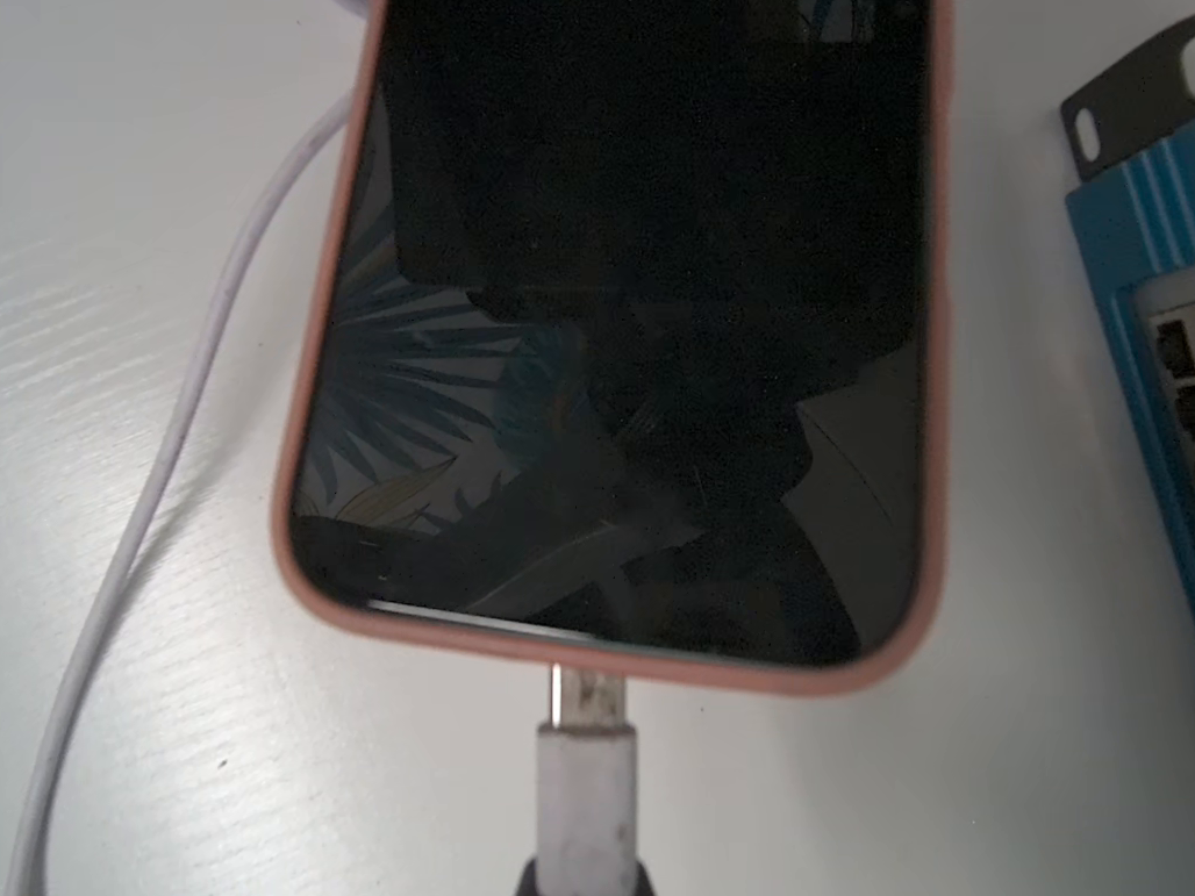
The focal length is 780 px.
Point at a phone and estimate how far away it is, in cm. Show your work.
Location: (610, 458)
Endpoints: (334, 219), (942, 229)
Apparent size = √((942 − 334)² + (229 − 219)²) = 608 px
True size ≈ 6.1 cm
Depth = focal length × true size / apparent size = 780 × 6.1 / 608 = 7.8 cm
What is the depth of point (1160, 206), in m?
0.17
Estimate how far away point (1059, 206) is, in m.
0.20
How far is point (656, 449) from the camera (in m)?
0.07
